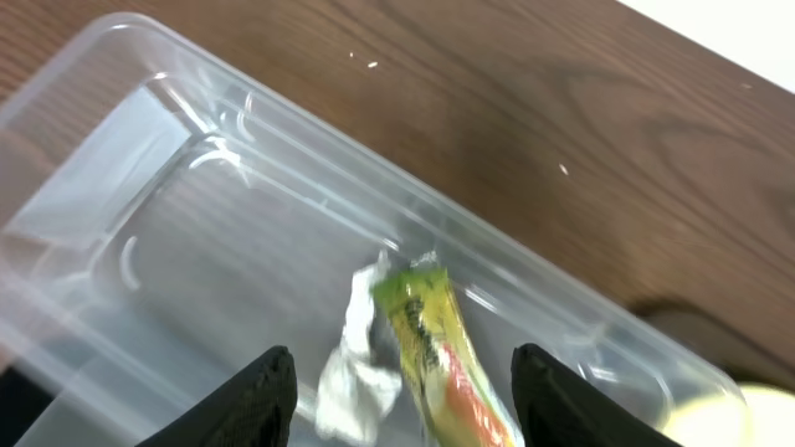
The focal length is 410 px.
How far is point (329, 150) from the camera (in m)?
0.177
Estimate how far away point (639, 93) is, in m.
0.315
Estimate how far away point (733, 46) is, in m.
0.318
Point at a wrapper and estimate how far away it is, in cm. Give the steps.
Pixel: (462, 409)
Edge pixels: (408, 382), (474, 352)
Span in pixels = √((474 − 408)² + (382 − 352)²) = 72 px
True span ≈ 4.0 cm
Depth = focal length × true span / span in pixels = 410 × 4.0 / 72 = 22.8 cm
